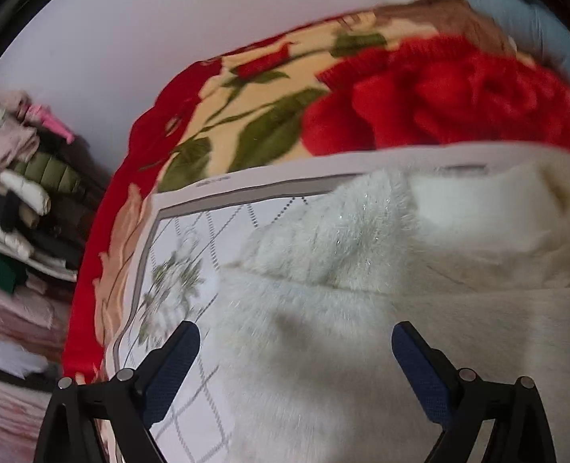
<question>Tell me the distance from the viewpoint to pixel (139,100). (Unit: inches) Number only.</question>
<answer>31.3</answer>
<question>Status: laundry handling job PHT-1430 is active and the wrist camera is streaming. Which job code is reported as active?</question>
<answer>PHT-1430</answer>
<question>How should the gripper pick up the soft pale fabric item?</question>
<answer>Pinch a fold gently and lift slowly.</answer>
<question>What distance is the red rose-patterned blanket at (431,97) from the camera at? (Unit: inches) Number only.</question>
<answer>8.5</answer>
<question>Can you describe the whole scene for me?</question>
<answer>A pale, soft piece of fabric lies rumpled in front of two dark gripper fingers. Beneath and behind it is bedding with a bold floral pattern in red, white, tan and green. More patterned fabric, darker and blurrier, is visible at the left edge.</answer>
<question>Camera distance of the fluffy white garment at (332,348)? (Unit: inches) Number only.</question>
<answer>5.7</answer>
